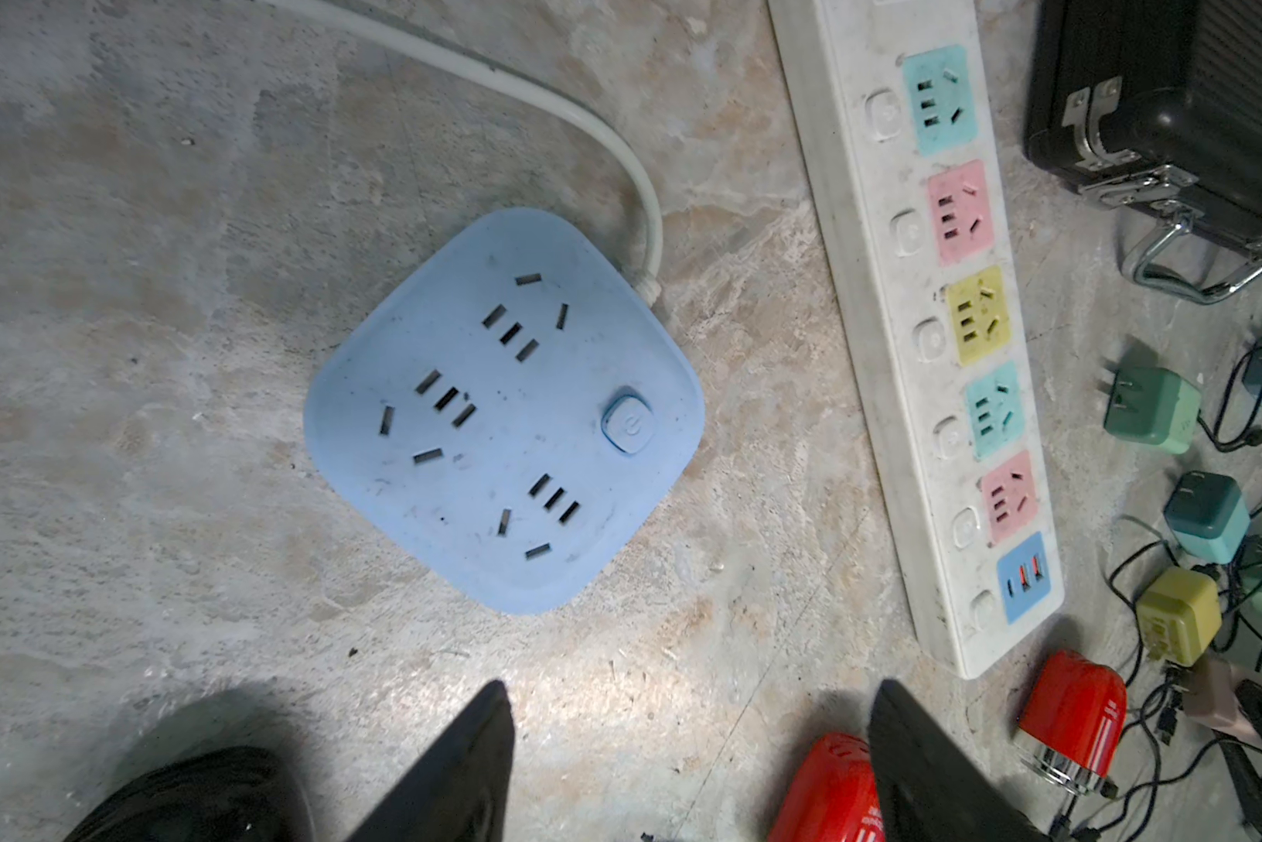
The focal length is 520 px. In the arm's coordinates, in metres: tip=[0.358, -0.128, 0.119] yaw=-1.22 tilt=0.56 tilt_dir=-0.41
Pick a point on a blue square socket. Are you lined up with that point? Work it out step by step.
Blue square socket: at (505, 414)
Going straight down, the gripper lands at: (593, 554)
Gap right in the image ≈ -0.026 m
Gap up in the image ≈ 0.043 m
Image right, in the arm's axes = (cos(yaw), sin(yaw)) = (cos(-1.22), sin(-1.22)) = (0.344, -0.939)
Image up, in the arm's axes = (-sin(yaw), cos(yaw)) = (0.939, 0.344)
Move = gap right * image right + gap up * image up = -0.026 * (0.344, -0.939) + 0.043 * (0.939, 0.344) = (0.031, 0.039) m
Goal = tip + move = (0.358, -0.128) + (0.031, 0.039) = (0.389, -0.089) m
Length of the move = sqrt(0.031^2 + 0.039^2) = 0.050 m
Lined up (within 0.02 m)? 0.050 >= 0.02, so no
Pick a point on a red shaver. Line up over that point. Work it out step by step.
Red shaver: at (826, 799)
Going straight down, the gripper lands at: (593, 554)
Gap right in the image ≈ 0.104 m
Gap up in the image ≈ -0.122 m
Image right, in the arm's axes = (cos(yaw), sin(yaw)) = (cos(-1.22), sin(-1.22)) = (0.344, -0.939)
Image up, in the arm's axes = (-sin(yaw), cos(yaw)) = (0.939, 0.344)
Move = gap right * image right + gap up * image up = 0.104 * (0.344, -0.939) + (-0.122) * (0.939, 0.344) = (-0.079, -0.140) m
Goal = tip + move = (0.358, -0.128) + (-0.079, -0.140) = (0.279, -0.268) m
Length of the move = sqrt((-0.079)^2 + (-0.140)^2) = 0.161 m
Lined up before moving (within 0.02 m)? 0.161 >= 0.02, so no
